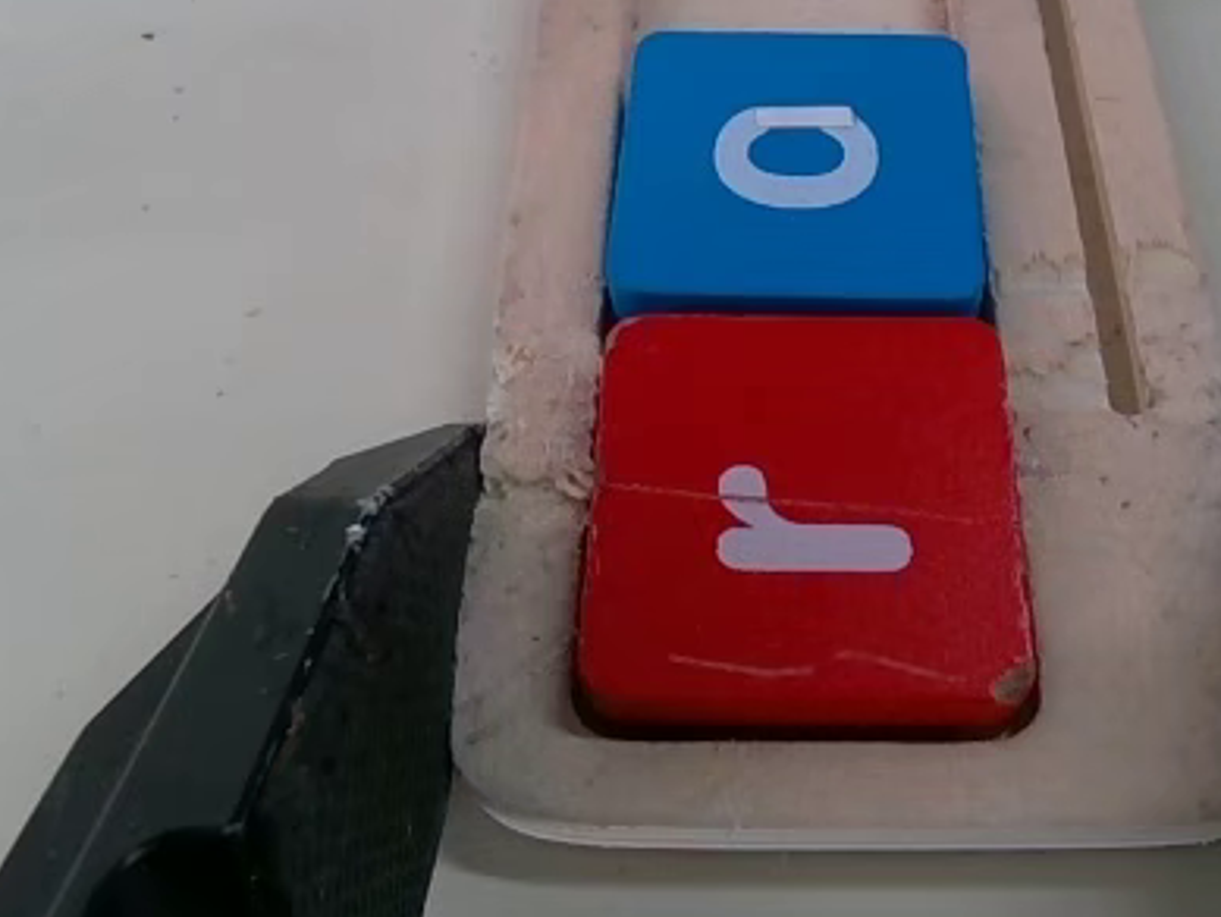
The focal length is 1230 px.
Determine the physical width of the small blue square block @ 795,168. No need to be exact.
approx. 3cm
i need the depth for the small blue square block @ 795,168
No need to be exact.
approx. 11cm
